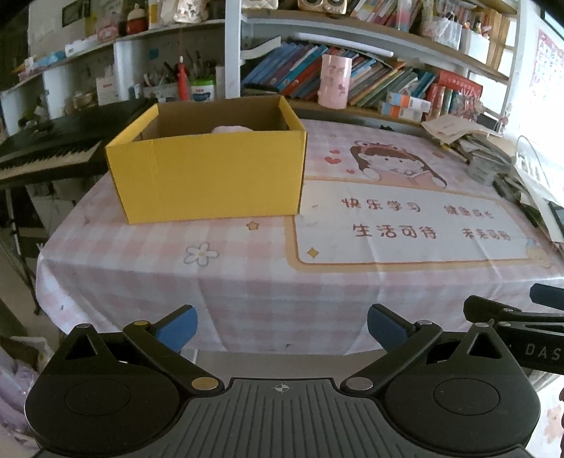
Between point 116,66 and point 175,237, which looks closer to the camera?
point 175,237

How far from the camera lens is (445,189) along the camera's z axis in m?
0.459

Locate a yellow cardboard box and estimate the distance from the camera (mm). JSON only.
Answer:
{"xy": [208, 179], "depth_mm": 295}

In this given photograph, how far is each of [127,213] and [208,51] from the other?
80.2 centimetres

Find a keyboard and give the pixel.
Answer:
(42, 155)

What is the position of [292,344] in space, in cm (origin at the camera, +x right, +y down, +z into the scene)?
(1.2, 14.9, 36.3)

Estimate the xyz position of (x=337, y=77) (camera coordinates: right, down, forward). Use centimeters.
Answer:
(15.0, -46.3, 62.4)

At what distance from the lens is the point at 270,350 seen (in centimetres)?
37.9

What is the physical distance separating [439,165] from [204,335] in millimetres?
632

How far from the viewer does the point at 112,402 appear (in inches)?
1.77

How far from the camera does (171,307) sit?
306 mm

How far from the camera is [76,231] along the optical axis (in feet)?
0.991

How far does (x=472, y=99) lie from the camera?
2.129ft

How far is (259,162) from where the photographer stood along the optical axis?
0.290 metres

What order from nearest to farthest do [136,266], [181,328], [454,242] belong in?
[181,328]
[136,266]
[454,242]

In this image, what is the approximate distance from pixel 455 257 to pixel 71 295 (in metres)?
0.582

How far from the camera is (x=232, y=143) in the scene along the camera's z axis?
0.882 ft

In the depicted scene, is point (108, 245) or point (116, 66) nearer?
point (108, 245)

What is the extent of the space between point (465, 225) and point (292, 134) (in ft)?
1.080
